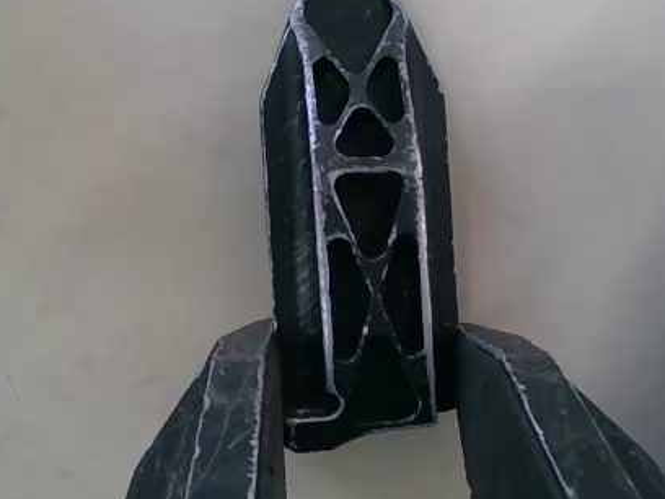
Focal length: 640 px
camera depth of the point at (x=178, y=416): 70mm
range offset the point at (x=33, y=157) behind the point at (x=237, y=428): 34mm
depth to the point at (x=302, y=333): 87mm
the point at (x=440, y=194) depth value: 89mm
the point at (x=264, y=294) depth estimate: 101mm
